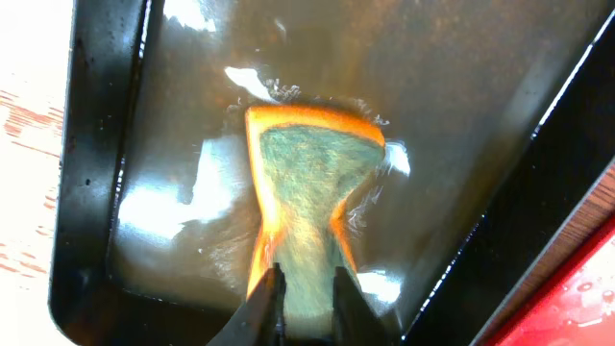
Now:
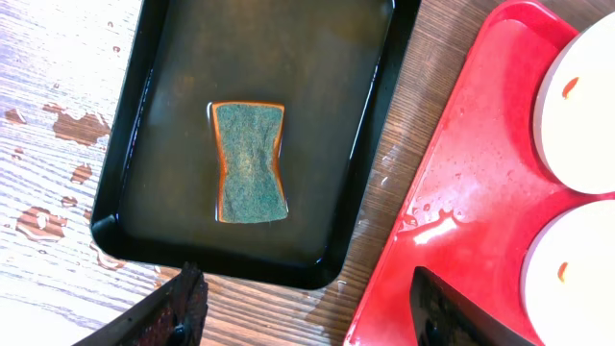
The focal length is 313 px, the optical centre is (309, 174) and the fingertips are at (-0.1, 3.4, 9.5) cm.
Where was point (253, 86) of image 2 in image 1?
[333, 81]
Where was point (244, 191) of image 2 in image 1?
[298, 275]
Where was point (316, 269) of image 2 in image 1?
out of view
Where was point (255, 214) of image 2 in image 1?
[312, 305]
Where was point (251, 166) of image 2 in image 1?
[314, 242]
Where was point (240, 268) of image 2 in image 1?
out of view
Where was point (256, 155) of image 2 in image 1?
[324, 225]
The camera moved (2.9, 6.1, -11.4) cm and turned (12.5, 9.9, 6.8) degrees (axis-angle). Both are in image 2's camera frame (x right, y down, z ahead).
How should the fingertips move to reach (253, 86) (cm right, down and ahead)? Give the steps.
In image 1: (333, 81)
Lens distortion: small
Without the rotation = (333, 81) rotated by (-12.5, -9.9, -6.8) degrees = (272, 153)
Parallax in y = 153 − 86 = 67 px
Pixels from centre = 153 − 174 = -21 px
Depth = (focal length × move down − pixels from centre × move ahead) / parallax = (313 × 6.1 − (-21) × (-11.4)) / 67 = (1909.3 − 239.4) / 67 = 1669.9 / 67 = 24.9 cm
Right of the camera = (x − centre x) × depth / focal length = (253 − 309) × 24.9 / 313 = -4.5 cm
Down from the camera = (y − centre y) × depth / focal length = (86 − 174) × 24.9 / 313 = -7.0 cm
Offset = (right, down, depth) − fingertips = (-4.5, -7.0, 24.9) − (-0.1, 3.4, 9.5) = (-4.4, -10.4, 15.4) cm
Would the fingertips close on that exact spot? no
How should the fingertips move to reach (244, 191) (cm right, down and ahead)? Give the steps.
In image 1: (298, 275)
Lens distortion: small
Without the rotation = (298, 275) rotated by (-12.5, -9.9, -6.8) degrees = (257, 365)
Parallax in y = 365 − 191 = 174 px
Pixels from centre = 365 − 174 = 191 px
Depth = (focal length × move down − pixels from centre × move ahead) / parallax = (313 × 6.1 − 191 × (-11.4)) / 174 = (1909.3 − (-2177.4)) / 174 = 4086.7 / 174 = 23.5 cm
Right of the camera = (x − centre x) × depth / focal length = (244 − 309) × 23.5 / 313 = -4.9 cm
Down from the camera = (y − centre y) × depth / focal length = (191 − 174) × 23.5 / 313 = 1.3 cm
Offset = (right, down, depth) − fingertips = (-4.9, 1.3, 23.5) − (-0.1, 3.4, 9.5) = (-4.8, -2.1, 14.0) cm
Would the fingertips close on that exact spot? no
